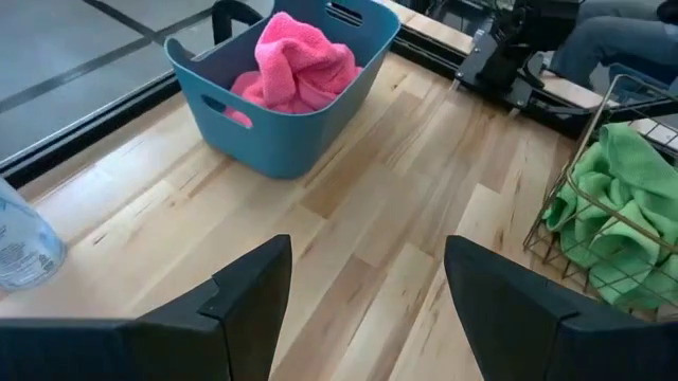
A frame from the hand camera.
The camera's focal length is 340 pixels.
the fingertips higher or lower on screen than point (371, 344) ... Higher.
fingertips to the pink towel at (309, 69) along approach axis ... 0.346 metres.
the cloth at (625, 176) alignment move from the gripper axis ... 0.312 metres right / 0.058 metres down.
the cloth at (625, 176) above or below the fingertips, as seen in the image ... Above.
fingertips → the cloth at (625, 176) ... 0.420 metres.
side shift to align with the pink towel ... 0.049 metres left.
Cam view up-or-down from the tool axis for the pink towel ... Up.
